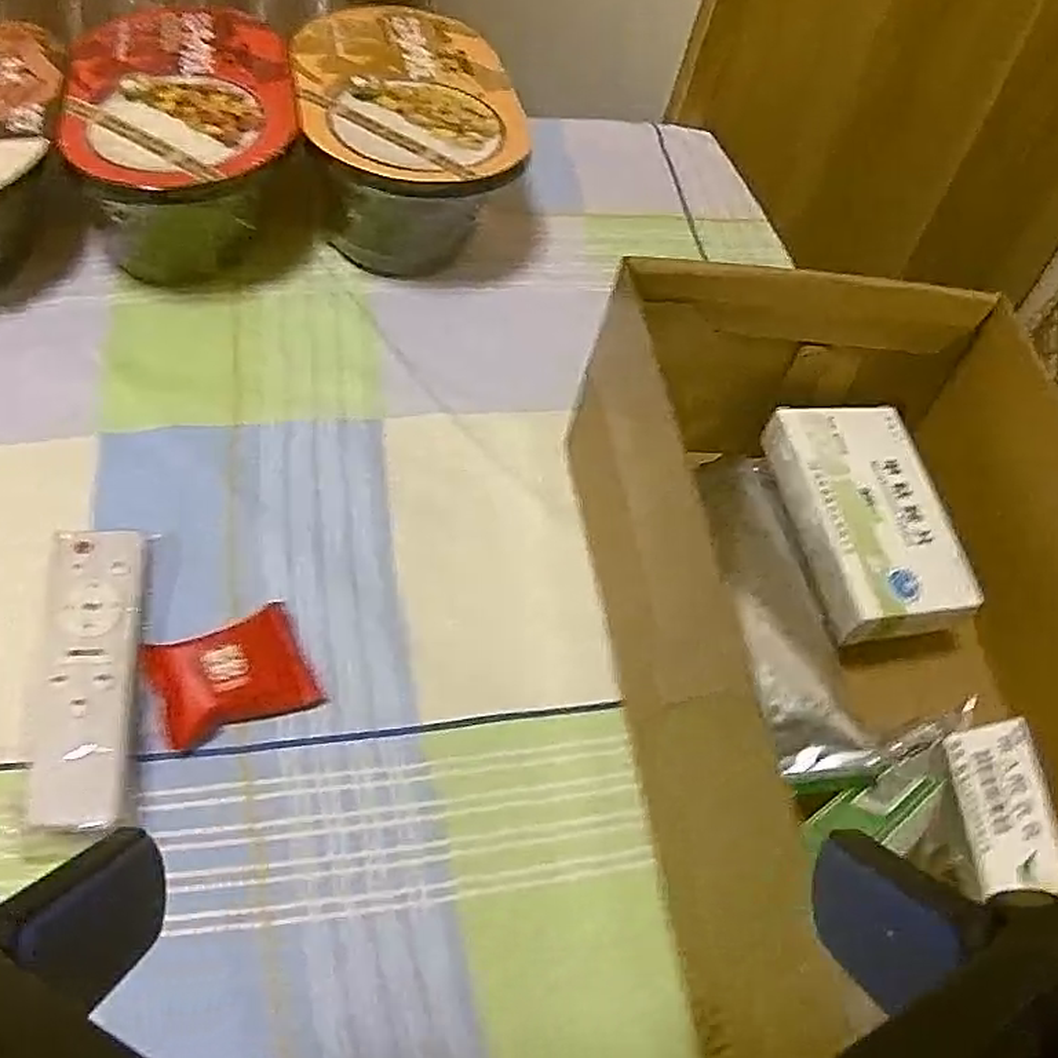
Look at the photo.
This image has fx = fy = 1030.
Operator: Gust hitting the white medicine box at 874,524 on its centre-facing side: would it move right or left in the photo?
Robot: Right.
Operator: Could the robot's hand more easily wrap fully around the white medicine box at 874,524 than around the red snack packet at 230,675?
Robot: No.
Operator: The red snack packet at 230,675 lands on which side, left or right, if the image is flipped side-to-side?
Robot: Right.
